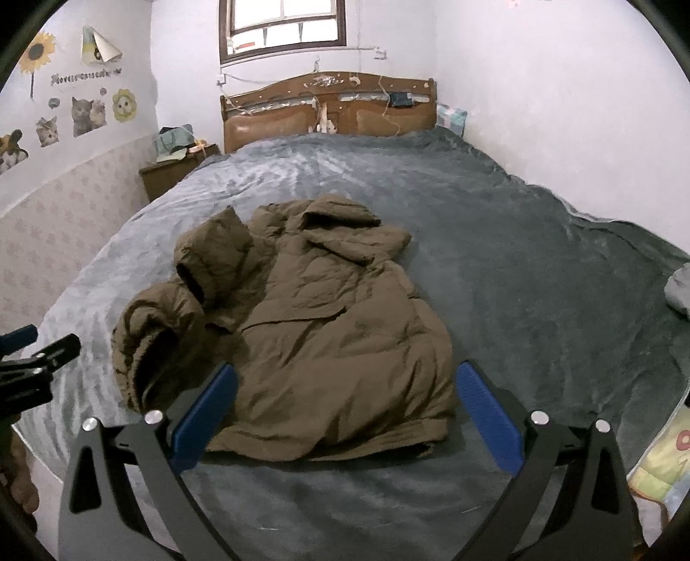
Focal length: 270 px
Input: How much distance separates the camera from point <450, 329>? (in millimeters)
Output: Estimated at 383mm.
Input: I'd like the distance from the camera to point <431, 243>. (in millimeters)
Output: It's roughly 590mm from the lens.
Input: depth from camera for point <288, 138>
(in millimeters)
Output: Point <288, 138> sits about 1610mm away.
